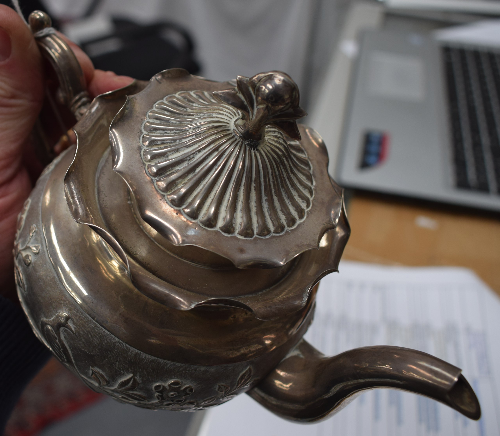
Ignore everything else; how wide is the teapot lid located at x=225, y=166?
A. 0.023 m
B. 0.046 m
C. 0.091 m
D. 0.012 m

C. 0.091 m

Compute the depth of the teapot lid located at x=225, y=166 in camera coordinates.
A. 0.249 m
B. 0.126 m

A. 0.249 m

